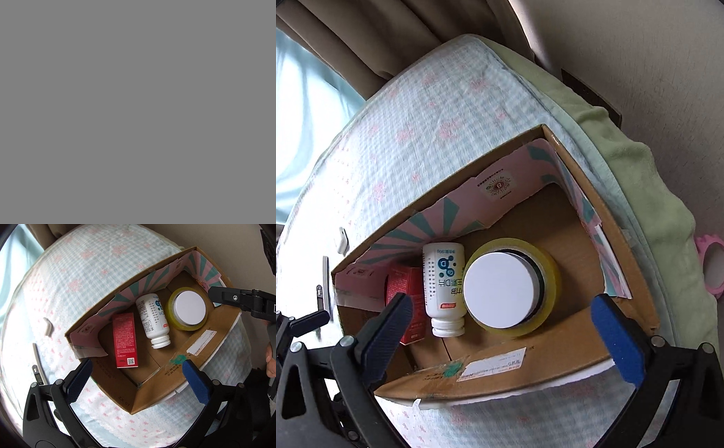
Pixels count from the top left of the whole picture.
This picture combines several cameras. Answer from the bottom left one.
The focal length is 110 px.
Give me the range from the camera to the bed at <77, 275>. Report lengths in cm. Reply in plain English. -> Relative to the camera, the bed at <77, 275> sits at a depth of 24.8 centimetres.
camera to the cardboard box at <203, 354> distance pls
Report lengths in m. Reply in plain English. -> In camera coordinates, the cardboard box at <203, 354> has a depth of 0.147 metres.
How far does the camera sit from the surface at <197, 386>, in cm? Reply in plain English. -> Along the camera's viewing axis, the surface at <197, 386> is 7.3 centimetres out.
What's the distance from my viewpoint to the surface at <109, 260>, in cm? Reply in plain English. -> The camera sees the surface at <109, 260> at a depth of 25.3 centimetres.
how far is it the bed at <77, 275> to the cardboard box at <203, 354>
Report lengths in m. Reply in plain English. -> A straight line from the bed at <77, 275> to the cardboard box at <203, 354> would be 0.365 metres long.
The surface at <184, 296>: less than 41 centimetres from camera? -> Yes
